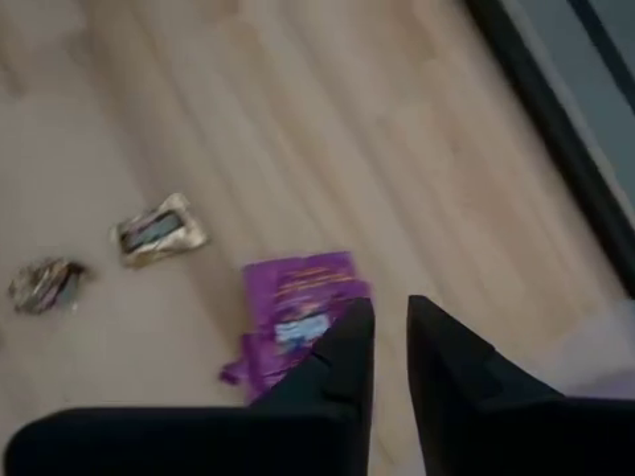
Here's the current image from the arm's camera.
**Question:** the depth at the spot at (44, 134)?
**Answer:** 28.5 cm

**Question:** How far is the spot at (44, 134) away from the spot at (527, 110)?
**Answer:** 34.2 cm

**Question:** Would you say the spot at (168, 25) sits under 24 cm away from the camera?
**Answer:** no

